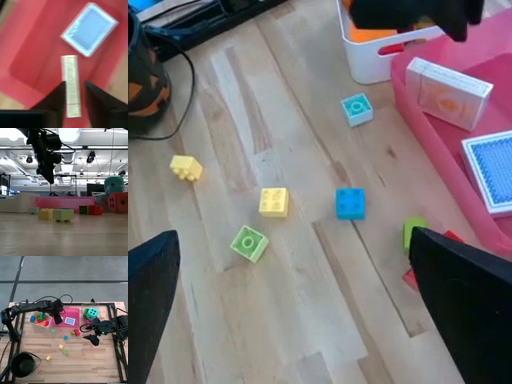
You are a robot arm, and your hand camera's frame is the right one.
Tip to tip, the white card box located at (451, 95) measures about 93 mm.
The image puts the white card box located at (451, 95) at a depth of 392 mm.
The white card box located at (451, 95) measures 60 mm across.
